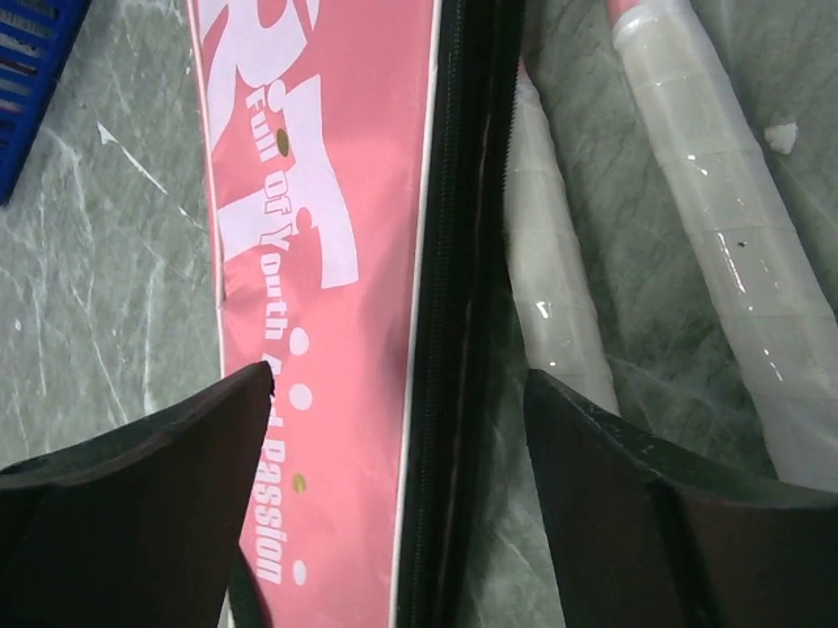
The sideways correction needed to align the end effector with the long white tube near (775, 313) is 10.4 cm right.
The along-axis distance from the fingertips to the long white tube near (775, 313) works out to 0.9 cm.
